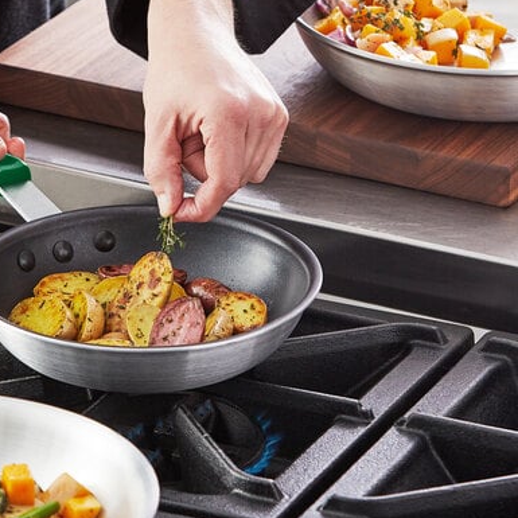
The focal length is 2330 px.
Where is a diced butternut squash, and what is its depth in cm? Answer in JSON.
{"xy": [63, 489], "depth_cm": 118.4}
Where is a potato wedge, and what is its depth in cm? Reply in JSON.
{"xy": [141, 288], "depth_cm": 133.7}
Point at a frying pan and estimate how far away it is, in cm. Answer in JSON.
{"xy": [128, 242], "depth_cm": 142.9}
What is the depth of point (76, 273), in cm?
139.0
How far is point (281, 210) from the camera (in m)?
1.51
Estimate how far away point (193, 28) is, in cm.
143.3
